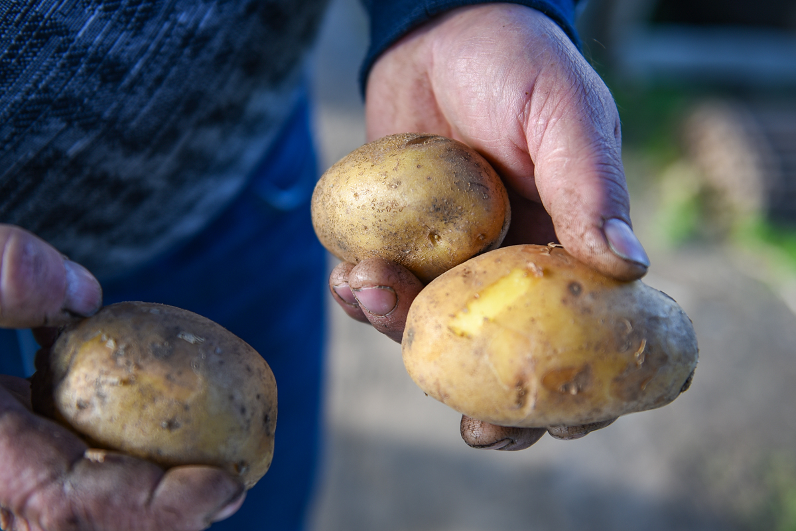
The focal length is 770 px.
- the potato at (545,340) grip opening: 62 millimetres
- approx. length of the potato at (545,340): 100 millimetres
